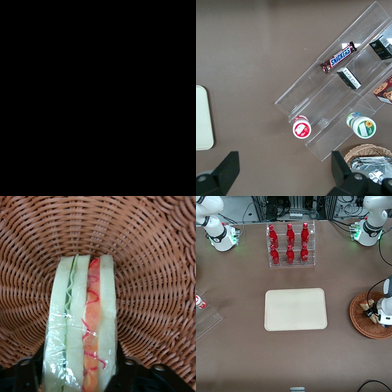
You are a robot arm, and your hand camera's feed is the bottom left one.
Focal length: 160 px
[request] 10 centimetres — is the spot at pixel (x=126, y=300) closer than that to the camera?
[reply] no
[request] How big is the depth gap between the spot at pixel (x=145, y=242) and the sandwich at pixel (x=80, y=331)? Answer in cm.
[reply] By about 4 centimetres.
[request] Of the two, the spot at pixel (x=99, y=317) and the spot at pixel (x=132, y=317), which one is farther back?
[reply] The spot at pixel (x=132, y=317) is further away.
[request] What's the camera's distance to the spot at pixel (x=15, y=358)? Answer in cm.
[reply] I'd say 19 centimetres.
